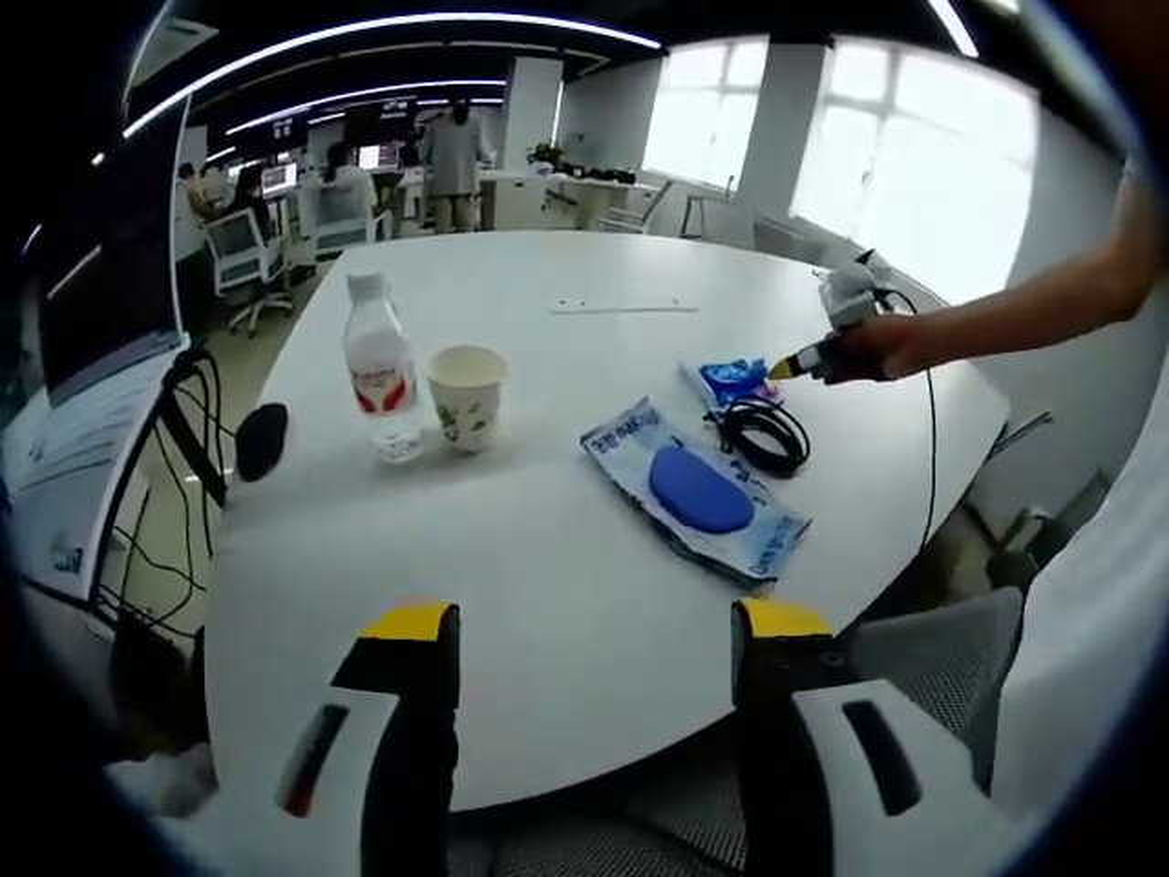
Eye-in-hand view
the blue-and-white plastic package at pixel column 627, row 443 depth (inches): 14.7
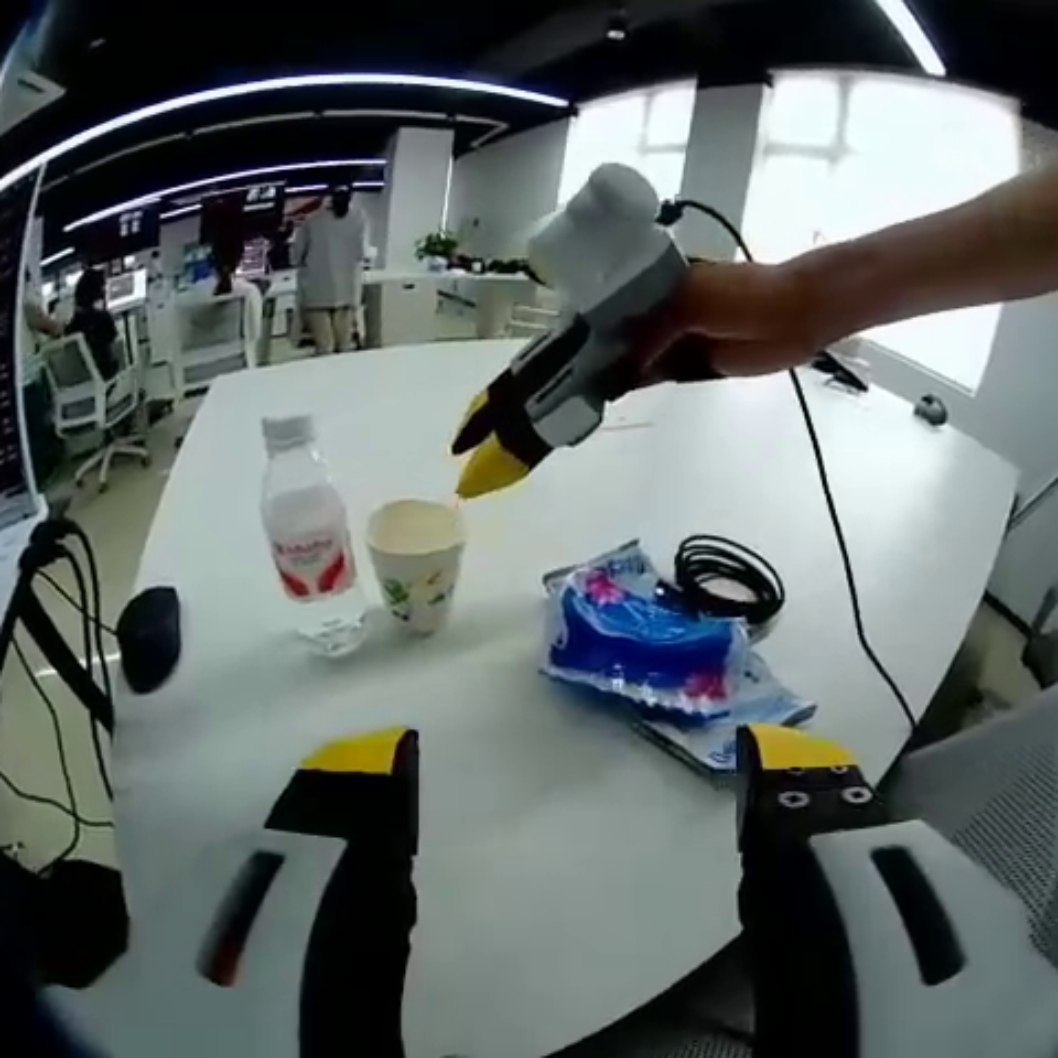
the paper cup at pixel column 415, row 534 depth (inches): 12.5
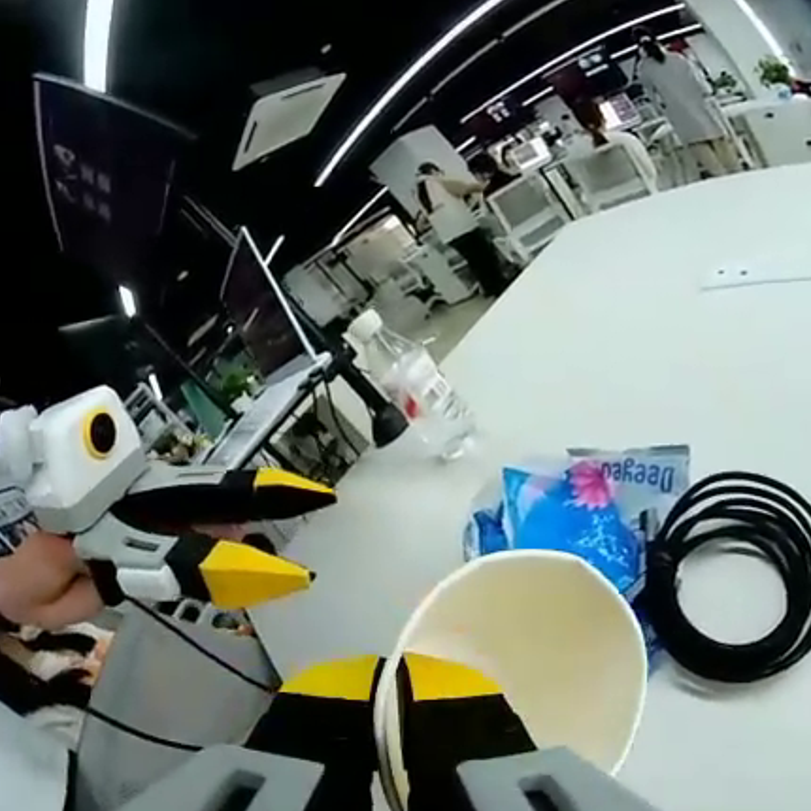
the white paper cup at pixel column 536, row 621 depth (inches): 4.2
